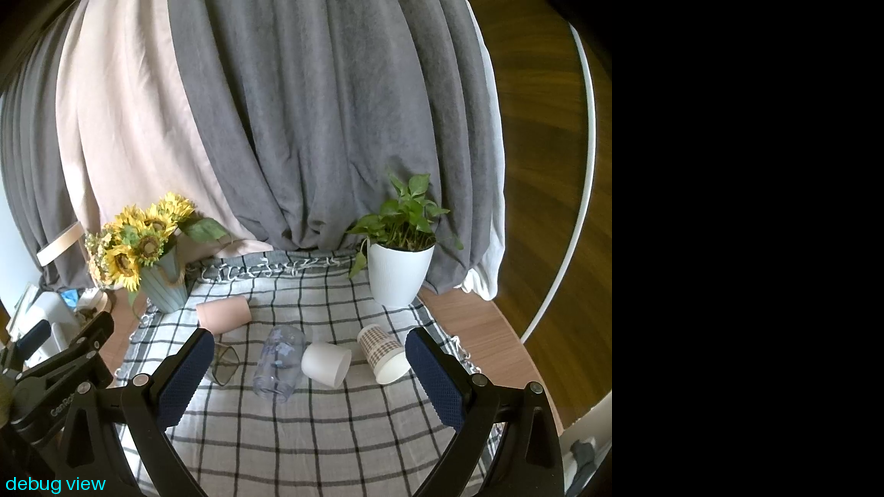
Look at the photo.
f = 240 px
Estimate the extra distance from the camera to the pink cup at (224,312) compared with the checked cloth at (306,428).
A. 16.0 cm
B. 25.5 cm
A
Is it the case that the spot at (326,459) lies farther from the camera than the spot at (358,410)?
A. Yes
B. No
B
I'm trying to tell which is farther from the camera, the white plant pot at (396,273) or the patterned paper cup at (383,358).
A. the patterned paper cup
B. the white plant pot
B
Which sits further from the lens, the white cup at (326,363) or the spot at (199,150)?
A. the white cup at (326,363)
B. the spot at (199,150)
B
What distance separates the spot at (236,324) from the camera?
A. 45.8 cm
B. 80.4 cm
A
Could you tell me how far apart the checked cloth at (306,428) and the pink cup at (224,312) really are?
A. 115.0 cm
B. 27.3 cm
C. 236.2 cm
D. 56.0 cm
B
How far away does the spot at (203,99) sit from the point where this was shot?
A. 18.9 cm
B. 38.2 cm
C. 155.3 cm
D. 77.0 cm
B
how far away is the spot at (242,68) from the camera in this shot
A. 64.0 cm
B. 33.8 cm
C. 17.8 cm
B
